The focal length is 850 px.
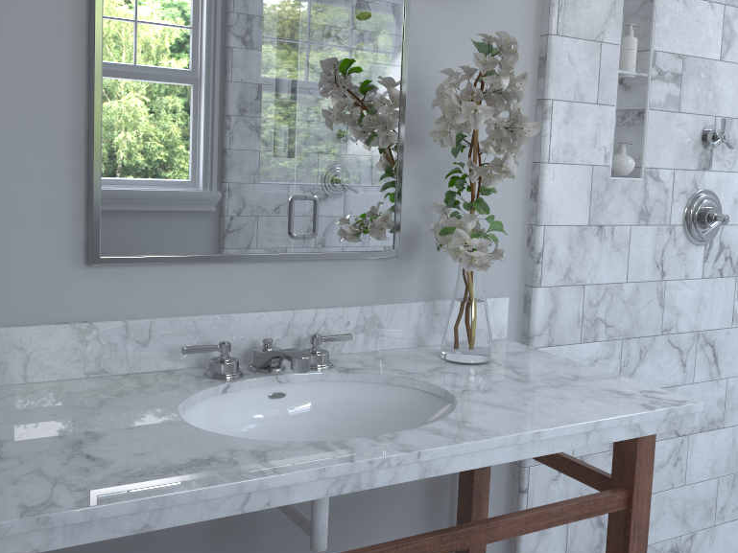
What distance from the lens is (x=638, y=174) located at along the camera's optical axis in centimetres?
486

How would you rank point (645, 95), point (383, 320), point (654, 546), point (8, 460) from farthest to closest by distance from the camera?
1. point (645, 95)
2. point (654, 546)
3. point (383, 320)
4. point (8, 460)

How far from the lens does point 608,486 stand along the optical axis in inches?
68.2

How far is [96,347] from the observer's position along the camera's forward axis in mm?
1685

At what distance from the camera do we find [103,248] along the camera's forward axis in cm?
166

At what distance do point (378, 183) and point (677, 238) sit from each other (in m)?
3.17

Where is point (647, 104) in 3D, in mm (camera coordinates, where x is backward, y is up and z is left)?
(-4973, 1022, -1657)

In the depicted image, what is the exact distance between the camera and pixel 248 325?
1837 mm

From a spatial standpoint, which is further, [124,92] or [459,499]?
[459,499]

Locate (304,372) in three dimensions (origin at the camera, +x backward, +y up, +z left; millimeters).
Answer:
(-1653, -184, 123)

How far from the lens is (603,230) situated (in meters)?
4.82

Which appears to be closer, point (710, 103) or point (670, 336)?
point (670, 336)

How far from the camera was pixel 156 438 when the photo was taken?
1.35 meters

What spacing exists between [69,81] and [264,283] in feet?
1.86

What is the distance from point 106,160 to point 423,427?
2.57 feet

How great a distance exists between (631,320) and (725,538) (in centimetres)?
117

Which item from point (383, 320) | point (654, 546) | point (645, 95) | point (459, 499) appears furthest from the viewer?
point (645, 95)

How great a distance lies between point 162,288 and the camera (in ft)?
5.76

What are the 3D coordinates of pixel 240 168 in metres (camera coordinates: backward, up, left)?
(-1.77, 0.23, 0.27)

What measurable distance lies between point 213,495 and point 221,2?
1.00 metres

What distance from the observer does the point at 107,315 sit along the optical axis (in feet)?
5.60

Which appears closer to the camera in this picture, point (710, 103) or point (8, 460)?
point (8, 460)

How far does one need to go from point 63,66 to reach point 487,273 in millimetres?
1110
